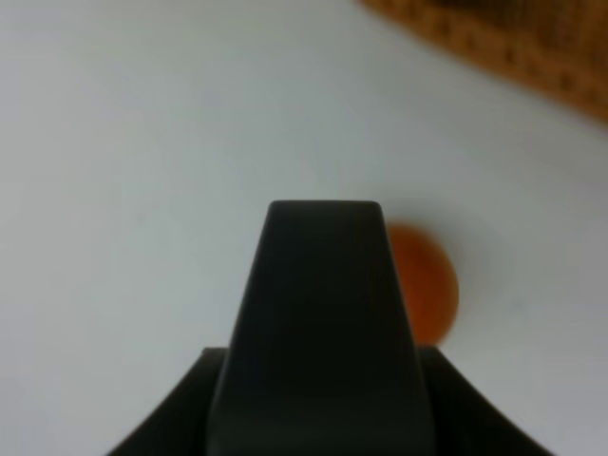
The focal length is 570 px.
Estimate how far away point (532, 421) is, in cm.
32.9
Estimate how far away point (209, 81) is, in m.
0.324
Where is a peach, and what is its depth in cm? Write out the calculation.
Pixel: (429, 290)
Opposite edges: (414, 226), (442, 338)
Size in pixels = √((442 - 414)² + (338 - 226)²) = 115 px
True size ≈ 5.9 cm
Depth = focal length · true size / size in pixels = 570 · 5.9 / 115 = 29.2 cm
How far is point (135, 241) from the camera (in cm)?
33.6
